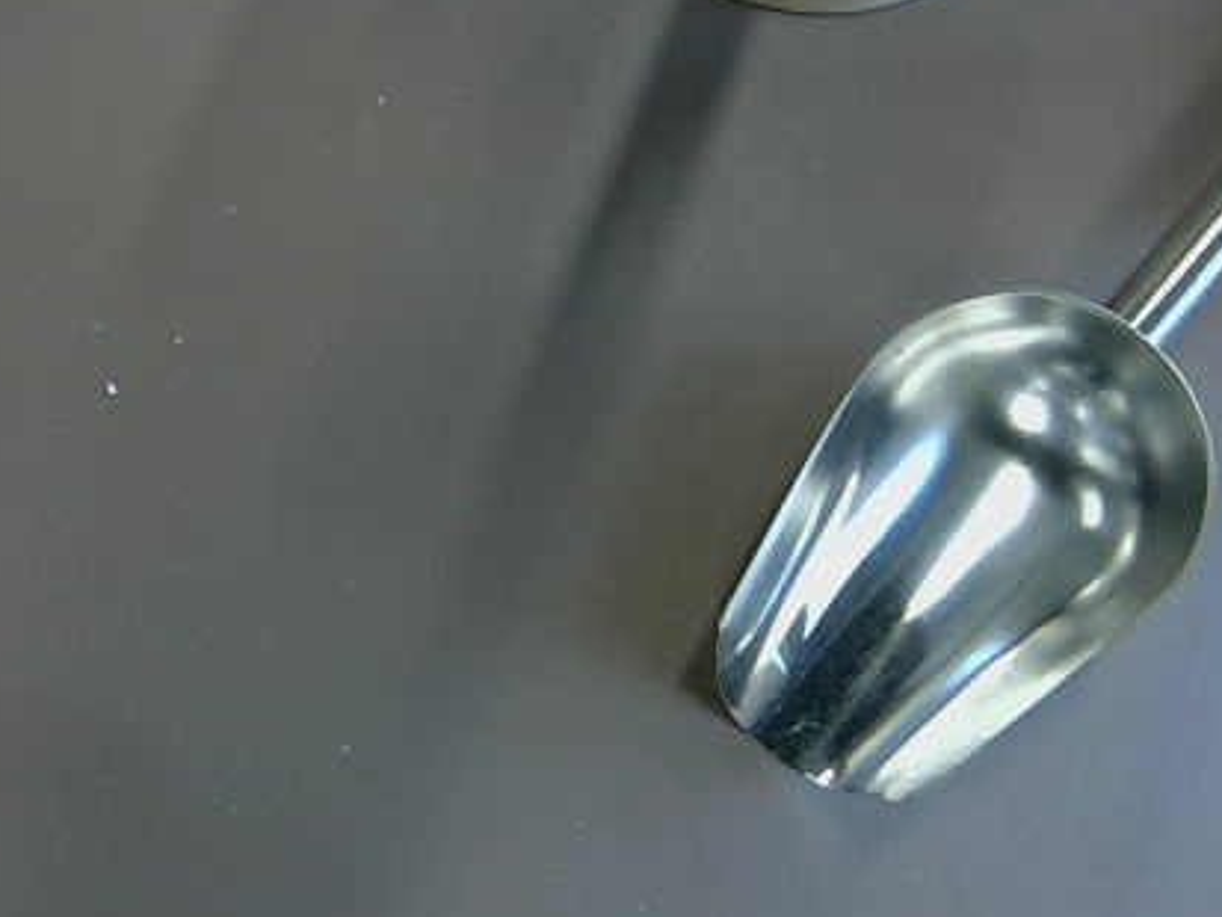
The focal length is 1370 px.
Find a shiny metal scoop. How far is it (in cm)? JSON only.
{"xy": [980, 536], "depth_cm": 37.5}
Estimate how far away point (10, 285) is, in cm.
39.6
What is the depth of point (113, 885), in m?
0.357
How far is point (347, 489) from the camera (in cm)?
38.8
